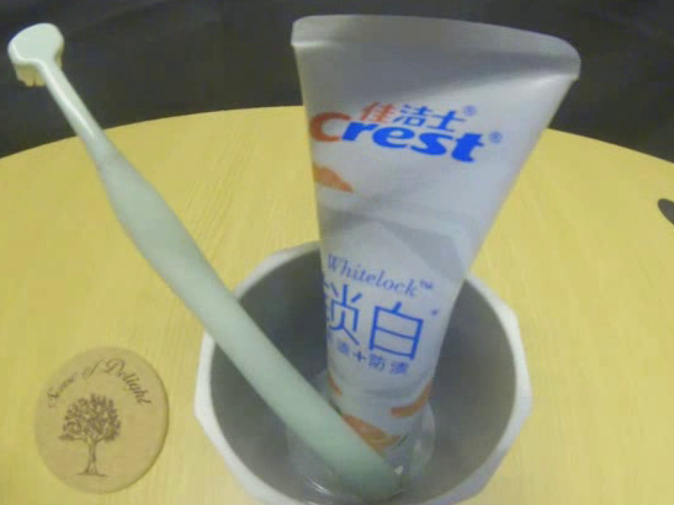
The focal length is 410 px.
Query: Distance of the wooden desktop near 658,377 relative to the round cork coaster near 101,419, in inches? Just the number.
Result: 13.0
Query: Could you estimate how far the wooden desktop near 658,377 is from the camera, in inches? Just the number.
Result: 7.4
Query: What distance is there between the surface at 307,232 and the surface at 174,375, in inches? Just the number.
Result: 5.3
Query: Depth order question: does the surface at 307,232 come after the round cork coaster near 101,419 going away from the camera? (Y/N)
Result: Y
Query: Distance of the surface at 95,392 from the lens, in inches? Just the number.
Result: 6.9
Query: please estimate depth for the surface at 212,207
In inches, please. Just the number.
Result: 11.4
